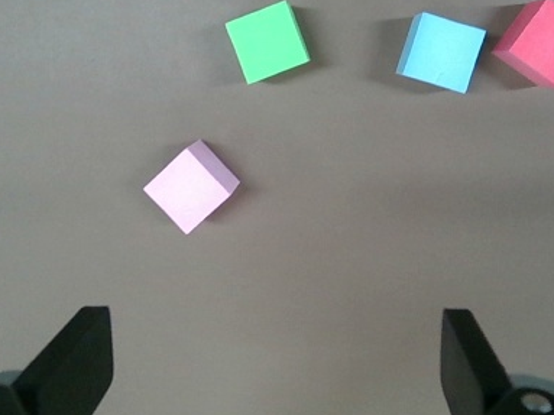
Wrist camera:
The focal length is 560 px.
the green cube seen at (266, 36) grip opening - 6.3 cm
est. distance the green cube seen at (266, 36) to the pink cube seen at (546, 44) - 25.4 cm
